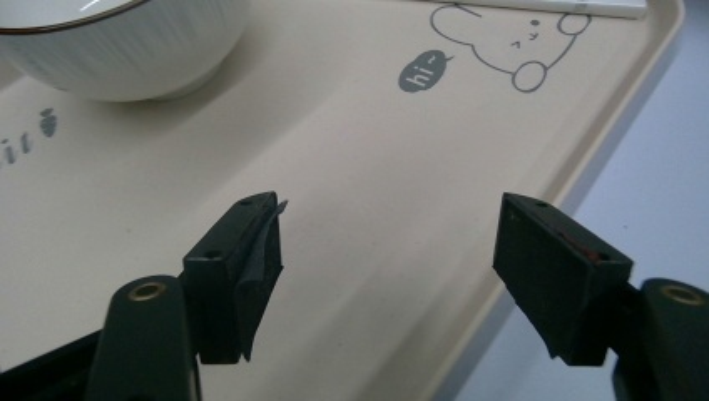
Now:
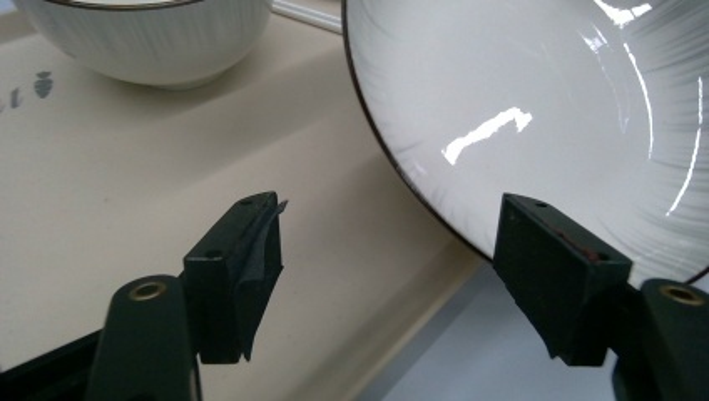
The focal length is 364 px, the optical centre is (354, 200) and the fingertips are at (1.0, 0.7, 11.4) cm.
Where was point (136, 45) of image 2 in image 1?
[113, 62]
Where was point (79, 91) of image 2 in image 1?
[82, 122]
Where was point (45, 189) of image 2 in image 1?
[70, 229]
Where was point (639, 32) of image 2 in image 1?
out of view
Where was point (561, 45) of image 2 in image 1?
out of view
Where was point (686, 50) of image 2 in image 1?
out of view
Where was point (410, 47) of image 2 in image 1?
out of view
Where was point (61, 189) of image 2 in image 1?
[84, 227]
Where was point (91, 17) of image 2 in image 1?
[55, 41]
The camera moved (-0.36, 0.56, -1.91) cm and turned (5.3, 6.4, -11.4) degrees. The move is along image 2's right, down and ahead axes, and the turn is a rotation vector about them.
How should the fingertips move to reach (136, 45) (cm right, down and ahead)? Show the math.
In image 1: (113, 62)
Lens distortion: small
Corrected for the turn = (113, 62) rotated by (-5.3, -6.4, 11.4) degrees = (92, 40)
Shift in x = 92 − 136 = -44 px
Pixels from centre = 92 − 354 = -262 px
Depth = (focal length × move right − pixels from centre × move ahead) ÷ shift = (364 × (-0.36) − (-262) × (-1.91)) ÷ (-44) = (-131.04 − 500.42) ÷ (-44) = -631.46 ÷ (-44) = 14.4 cm
Right of the camera ≈ -8.8 cm
Down from the camera ≈ -6.2 cm
From the fingertips = (right, down, depth) − fingertips = (-8.8, -6.2, 14.4) − (1.0, 0.7, 11.4) = (-9.8, -6.9, 3.0) cm
Between the fingers? no
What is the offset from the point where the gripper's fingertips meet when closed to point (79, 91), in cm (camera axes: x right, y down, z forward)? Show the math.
In image 1: (82, 122)
Lens distortion: small
Corrected for the turn = (82, 122) rotated by (-5.3, -6.4, 11.4) degrees = (40, 91)
Shift in x = 40 − 79 = -39 px
Pixels from centre = 40 − 354 = -314 px
Depth = (focal length × move right − pixels from centre × move ahead) ÷ shift = (364 × (-0.36) − (-314) × (-1.91)) ÷ (-39) = (-131.04 − 599.74) ÷ (-39) = -730.78 ÷ (-39) = 18.7 cm
Right of the camera ≈ -14.3 cm
Down from the camera ≈ -5.7 cm
From the fingertips = (right, down, depth) − fingertips = (-14.3, -5.7, 18.7) − (1.0, 0.7, 11.4) = (-15.3, -6.4, 7.3) cm
Between the fingers? no
